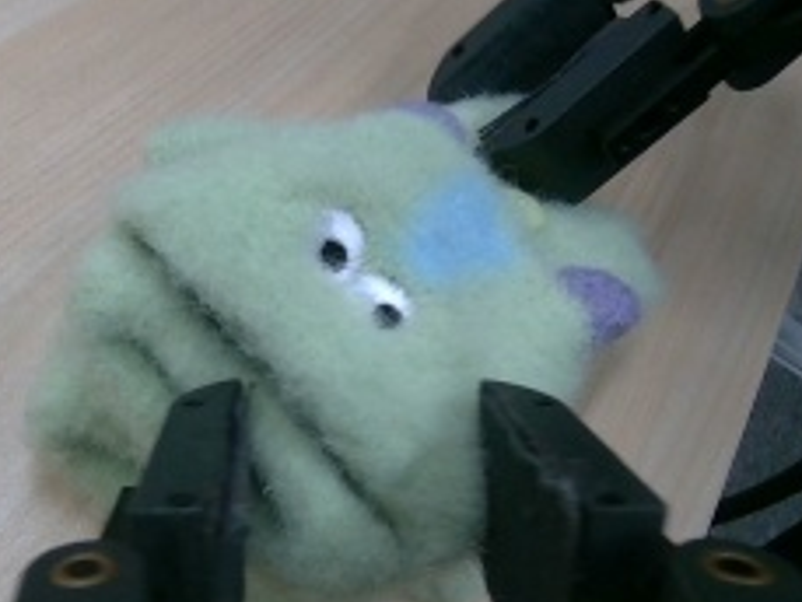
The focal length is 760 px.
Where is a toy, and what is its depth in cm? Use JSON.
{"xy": [323, 264], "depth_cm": 11.0}
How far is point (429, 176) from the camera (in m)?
0.120
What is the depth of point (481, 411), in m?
0.091
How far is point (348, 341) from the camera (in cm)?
8.9
